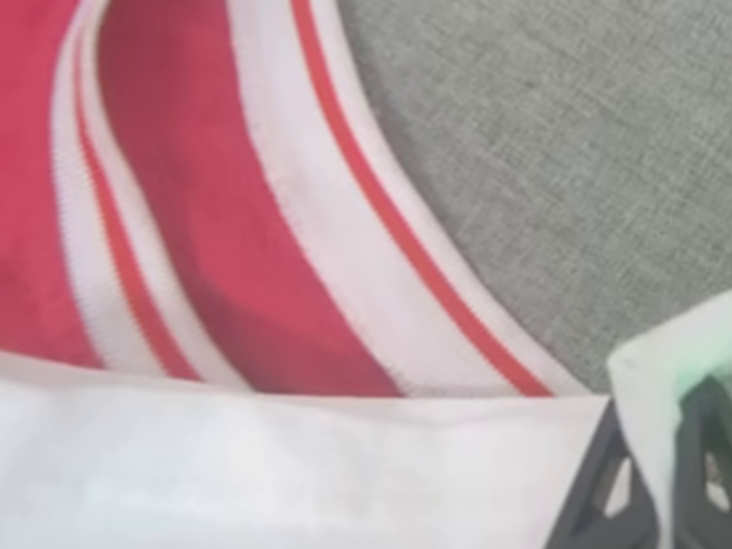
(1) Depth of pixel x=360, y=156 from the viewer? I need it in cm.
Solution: The camera is separated from pixel x=360, y=156 by 15.8 cm.
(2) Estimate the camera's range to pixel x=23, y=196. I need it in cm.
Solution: The camera is separated from pixel x=23, y=196 by 17.1 cm.
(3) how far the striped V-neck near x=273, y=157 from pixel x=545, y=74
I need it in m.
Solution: Straight-line distance, the striped V-neck near x=273, y=157 to pixel x=545, y=74: 0.051 m.
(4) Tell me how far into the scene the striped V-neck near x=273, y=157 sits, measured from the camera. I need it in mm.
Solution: The striped V-neck near x=273, y=157 appears at a camera distance of 163 mm.
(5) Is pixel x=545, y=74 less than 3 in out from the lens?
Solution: No
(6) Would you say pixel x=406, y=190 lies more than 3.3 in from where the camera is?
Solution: Yes
